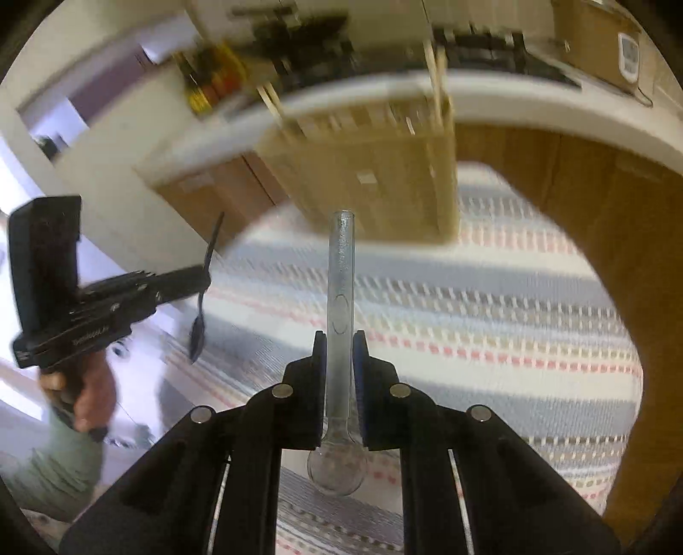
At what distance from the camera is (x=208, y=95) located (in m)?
0.627

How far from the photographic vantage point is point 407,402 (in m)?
0.073

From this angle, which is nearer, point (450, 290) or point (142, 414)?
point (450, 290)

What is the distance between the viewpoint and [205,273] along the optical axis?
7.06 inches

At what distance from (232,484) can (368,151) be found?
21.7cm

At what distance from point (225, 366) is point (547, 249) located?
1.329 feet

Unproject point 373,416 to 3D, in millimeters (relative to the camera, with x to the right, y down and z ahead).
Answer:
(10, 41, 71)

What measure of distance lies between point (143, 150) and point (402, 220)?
80.4 centimetres

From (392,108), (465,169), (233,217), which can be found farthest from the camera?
(233,217)

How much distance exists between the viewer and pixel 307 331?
0.927 ft

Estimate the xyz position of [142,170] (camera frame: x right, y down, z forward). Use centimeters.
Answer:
(-58.6, -31.9, 56.6)

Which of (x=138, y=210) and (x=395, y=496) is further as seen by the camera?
(x=138, y=210)

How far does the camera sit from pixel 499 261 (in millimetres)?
238

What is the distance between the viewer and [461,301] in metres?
0.236

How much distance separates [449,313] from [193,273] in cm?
22.6

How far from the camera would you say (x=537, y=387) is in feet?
0.546

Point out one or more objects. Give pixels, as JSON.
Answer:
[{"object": "clear plastic spoon", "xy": [340, 265]}, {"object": "black spoon", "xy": [198, 333]}]

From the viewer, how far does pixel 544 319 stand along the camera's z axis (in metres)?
0.192
